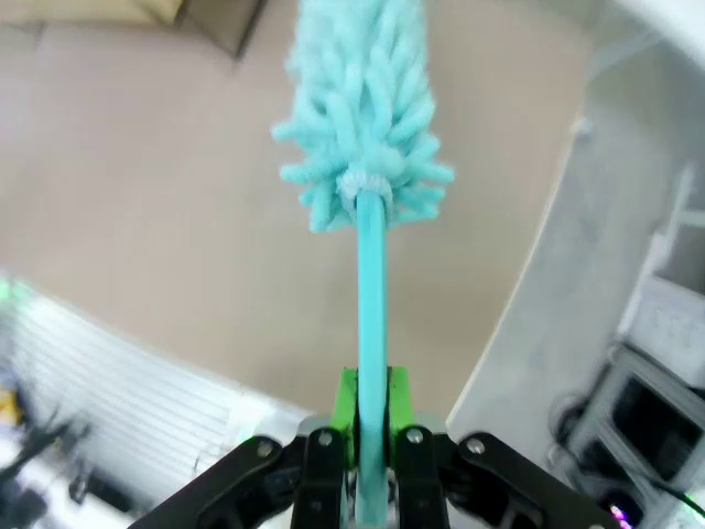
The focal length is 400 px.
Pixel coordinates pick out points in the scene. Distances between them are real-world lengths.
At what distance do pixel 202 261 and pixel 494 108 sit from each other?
0.388m

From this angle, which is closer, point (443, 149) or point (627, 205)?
point (443, 149)

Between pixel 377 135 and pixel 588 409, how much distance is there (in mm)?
1530

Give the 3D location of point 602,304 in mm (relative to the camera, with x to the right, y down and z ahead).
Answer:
(927, 114, 1255)

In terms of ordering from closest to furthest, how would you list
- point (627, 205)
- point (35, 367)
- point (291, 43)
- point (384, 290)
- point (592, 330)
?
point (384, 290), point (291, 43), point (35, 367), point (627, 205), point (592, 330)

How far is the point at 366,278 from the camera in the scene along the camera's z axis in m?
0.133

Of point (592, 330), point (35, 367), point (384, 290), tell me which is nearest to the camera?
point (384, 290)

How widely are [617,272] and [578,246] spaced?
20.6 centimetres

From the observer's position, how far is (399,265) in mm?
446

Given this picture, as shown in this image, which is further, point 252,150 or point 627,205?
point 627,205

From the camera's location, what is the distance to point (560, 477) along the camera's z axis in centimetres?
124.4

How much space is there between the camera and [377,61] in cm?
13.8

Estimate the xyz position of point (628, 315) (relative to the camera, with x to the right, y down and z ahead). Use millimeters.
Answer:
(1049, 159, 1233)

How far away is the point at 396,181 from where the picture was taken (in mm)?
146

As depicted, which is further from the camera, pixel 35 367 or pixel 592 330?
pixel 592 330

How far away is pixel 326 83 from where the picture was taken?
0.145 m

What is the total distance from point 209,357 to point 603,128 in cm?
140.1

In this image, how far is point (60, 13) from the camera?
0.298m

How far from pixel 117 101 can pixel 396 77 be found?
456 mm

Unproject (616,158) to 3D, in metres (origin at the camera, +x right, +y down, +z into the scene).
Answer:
(0.951, -0.411, 1.152)

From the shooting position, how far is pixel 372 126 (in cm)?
13.8

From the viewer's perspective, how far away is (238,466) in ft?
0.307

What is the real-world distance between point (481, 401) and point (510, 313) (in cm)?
34.9
